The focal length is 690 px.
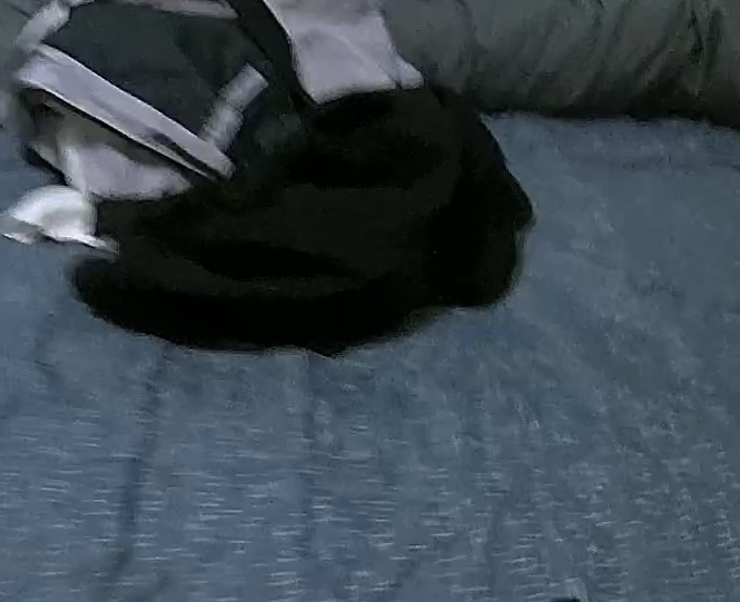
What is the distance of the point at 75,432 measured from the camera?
0.415m

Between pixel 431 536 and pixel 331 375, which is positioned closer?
pixel 431 536

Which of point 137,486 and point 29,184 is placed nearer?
point 137,486

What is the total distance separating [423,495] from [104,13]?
55.8cm

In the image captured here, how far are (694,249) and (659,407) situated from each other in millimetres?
247

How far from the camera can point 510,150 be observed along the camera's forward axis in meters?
0.811

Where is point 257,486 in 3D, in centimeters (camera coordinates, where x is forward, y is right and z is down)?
(39.0, -6.5, 10.9)

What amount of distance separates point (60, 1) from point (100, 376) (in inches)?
25.09

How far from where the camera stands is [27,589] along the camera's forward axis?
1.035 ft

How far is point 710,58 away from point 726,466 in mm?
634

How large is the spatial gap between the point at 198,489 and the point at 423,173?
0.929 feet

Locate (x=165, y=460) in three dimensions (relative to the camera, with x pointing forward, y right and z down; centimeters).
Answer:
(40.1, -12.5, 9.7)

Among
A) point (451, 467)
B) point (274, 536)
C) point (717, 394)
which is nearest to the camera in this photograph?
point (274, 536)

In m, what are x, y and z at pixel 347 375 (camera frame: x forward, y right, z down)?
(0.477, -0.015, 0.052)

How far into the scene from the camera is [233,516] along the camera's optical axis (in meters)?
0.372

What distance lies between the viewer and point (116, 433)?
41.7 cm

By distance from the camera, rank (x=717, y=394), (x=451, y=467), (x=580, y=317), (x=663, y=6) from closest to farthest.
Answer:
(x=451, y=467) → (x=717, y=394) → (x=580, y=317) → (x=663, y=6)

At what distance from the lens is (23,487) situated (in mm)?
372

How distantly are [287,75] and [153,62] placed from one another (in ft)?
0.460

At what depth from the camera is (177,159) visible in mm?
609

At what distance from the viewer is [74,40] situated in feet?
1.957

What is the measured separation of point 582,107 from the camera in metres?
0.886
